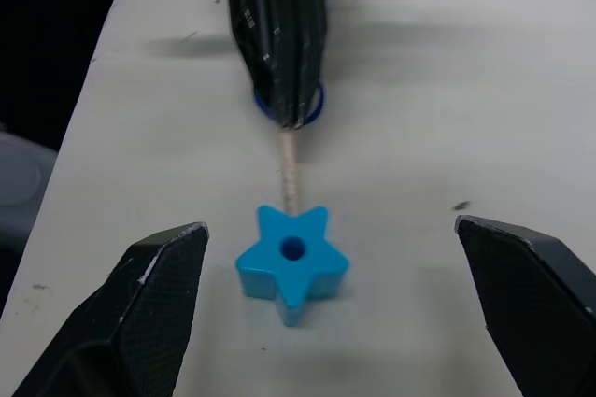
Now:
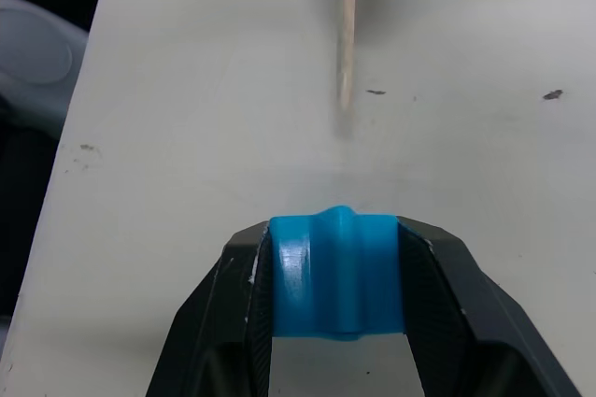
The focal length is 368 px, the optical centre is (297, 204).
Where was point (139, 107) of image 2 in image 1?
[94, 244]
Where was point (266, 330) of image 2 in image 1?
on the gripper
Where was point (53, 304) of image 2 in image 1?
out of view
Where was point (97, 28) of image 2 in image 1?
[59, 171]
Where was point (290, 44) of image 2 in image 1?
[236, 176]
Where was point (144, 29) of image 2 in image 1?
[102, 170]
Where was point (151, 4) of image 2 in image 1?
[110, 147]
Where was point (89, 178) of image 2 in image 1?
[38, 319]
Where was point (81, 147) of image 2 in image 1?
[34, 287]
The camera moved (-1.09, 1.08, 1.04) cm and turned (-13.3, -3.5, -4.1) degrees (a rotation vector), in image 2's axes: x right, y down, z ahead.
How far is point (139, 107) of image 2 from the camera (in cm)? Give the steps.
In image 1: (94, 244)
Lens distortion: small
Corrected for the turn = (94, 244) rotated by (13.3, 3.5, 4.1) degrees = (122, 145)
Disparity in y = 145 − 107 = 38 px
Pixels from centre = 145 − 204 = -59 px
Depth = (focal length × move down − pixels from centre × move ahead) / disparity = (368 × 1.08 − (-59) × 1.04) / 38 = (397.44 − (-61.36)) / 38 = 458.8 / 38 = 12.1 cm
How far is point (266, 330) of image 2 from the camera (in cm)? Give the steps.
In image 1: it moves with the camera, so can't triangulate
Estimated depth ≈ 7.6 cm
